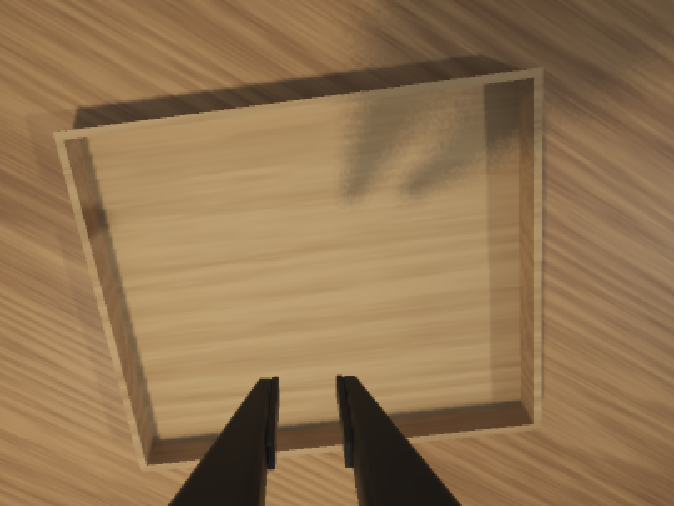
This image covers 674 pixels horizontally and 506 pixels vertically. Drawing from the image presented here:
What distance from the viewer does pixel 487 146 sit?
20.5 centimetres

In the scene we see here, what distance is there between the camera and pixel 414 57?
19.2cm

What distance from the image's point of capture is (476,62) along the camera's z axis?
195 mm

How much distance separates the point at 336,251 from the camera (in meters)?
0.216

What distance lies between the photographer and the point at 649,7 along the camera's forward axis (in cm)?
19.4

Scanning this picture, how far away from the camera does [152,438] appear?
0.795 ft

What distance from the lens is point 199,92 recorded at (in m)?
0.188

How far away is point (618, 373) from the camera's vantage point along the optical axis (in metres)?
0.255

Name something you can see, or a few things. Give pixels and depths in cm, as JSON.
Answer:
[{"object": "tray", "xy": [321, 261], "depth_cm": 21.7}]
